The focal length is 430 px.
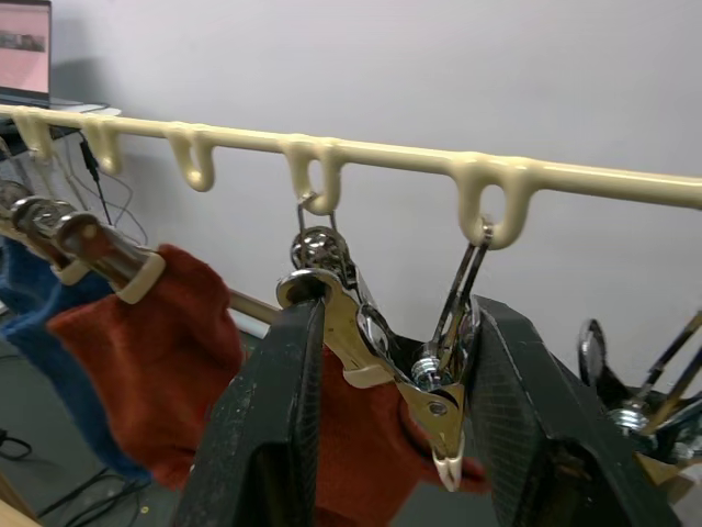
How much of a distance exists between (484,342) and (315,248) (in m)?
0.045

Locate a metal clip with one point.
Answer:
[359,343]

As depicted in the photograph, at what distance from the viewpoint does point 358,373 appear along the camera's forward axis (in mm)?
115

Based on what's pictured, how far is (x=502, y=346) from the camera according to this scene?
7.7 cm

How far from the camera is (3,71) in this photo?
37.22 inches

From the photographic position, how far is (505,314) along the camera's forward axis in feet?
0.280

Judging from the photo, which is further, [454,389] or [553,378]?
[454,389]

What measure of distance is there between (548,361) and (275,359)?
0.152ft

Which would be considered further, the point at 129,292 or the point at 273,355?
the point at 129,292

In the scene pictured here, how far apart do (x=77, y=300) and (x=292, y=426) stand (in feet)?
0.499

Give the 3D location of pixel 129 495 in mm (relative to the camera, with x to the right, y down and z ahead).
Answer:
(-458, 484, 867)

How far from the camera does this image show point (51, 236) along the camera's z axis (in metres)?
0.153

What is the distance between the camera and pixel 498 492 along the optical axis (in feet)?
0.245

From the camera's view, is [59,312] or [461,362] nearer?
[461,362]

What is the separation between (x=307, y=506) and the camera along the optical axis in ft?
0.221

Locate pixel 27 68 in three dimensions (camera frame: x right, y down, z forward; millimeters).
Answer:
(-719, -425, 931)

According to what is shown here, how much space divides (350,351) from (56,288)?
13.8cm

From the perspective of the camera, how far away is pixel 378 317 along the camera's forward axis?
10.8cm
